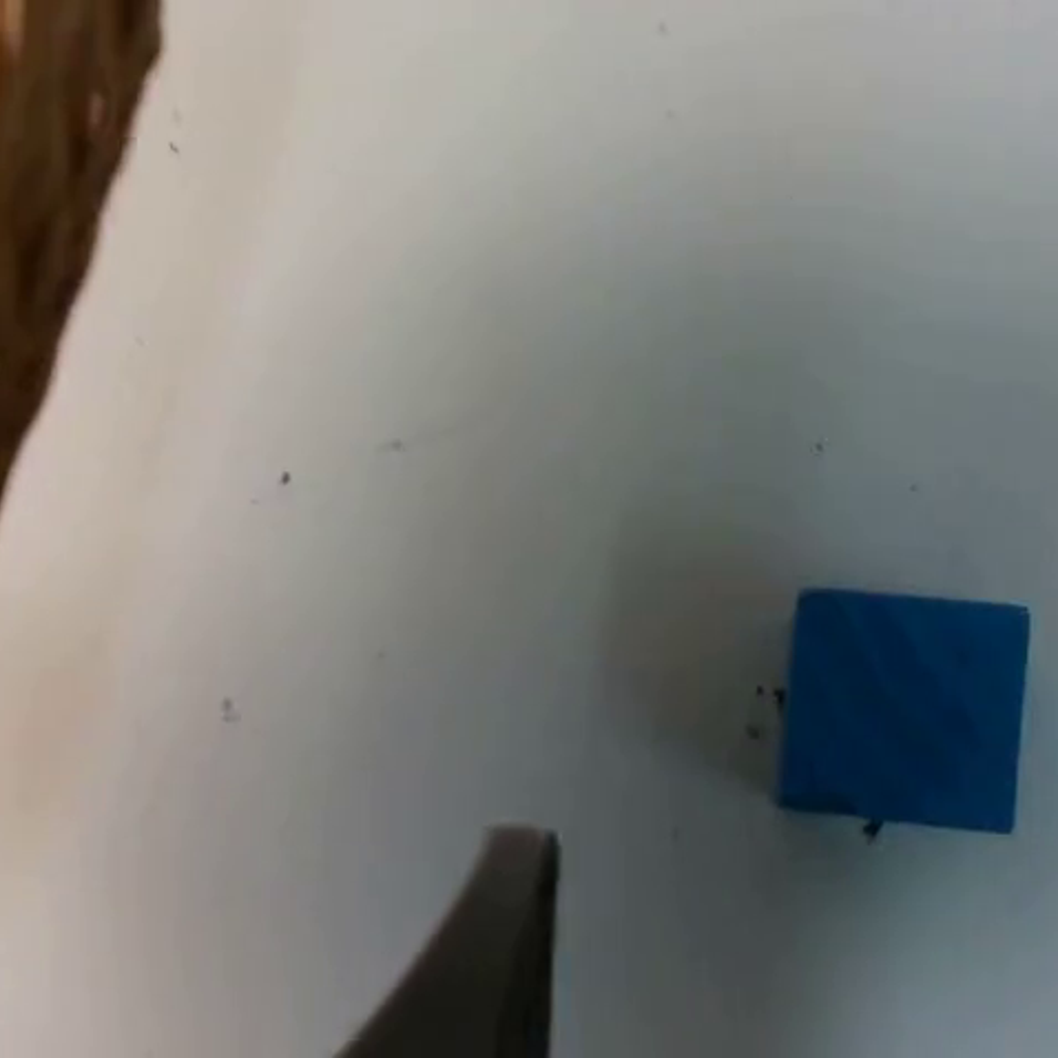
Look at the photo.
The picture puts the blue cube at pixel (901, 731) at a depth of 10.9 inches.
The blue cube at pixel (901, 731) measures 1.9 inches across.
